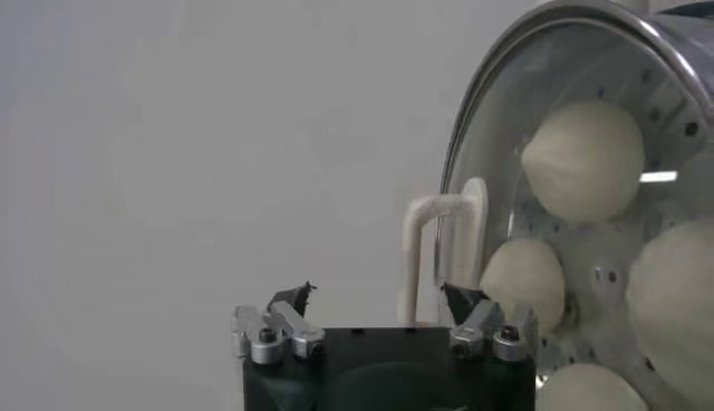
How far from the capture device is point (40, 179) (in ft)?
1.58

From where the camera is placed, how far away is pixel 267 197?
0.52m

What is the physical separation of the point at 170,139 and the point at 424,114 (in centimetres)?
36.2

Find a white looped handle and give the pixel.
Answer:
(431, 241)

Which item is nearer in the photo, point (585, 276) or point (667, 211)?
point (667, 211)

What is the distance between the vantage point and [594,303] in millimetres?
244

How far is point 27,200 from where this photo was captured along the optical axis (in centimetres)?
48.0

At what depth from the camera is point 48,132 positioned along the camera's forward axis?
486mm

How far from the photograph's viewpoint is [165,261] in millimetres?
498

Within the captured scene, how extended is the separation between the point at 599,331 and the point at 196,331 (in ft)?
1.54

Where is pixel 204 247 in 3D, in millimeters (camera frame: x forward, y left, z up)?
(505, 213, -55)

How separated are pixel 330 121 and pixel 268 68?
0.12 meters

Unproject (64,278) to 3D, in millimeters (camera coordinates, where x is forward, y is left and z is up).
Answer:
(483, 392, -95)

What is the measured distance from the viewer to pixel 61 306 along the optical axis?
0.48 meters

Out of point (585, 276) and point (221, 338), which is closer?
point (585, 276)

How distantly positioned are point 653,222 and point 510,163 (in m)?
0.12

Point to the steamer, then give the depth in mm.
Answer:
[491, 168], 310 mm

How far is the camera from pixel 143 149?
498 millimetres
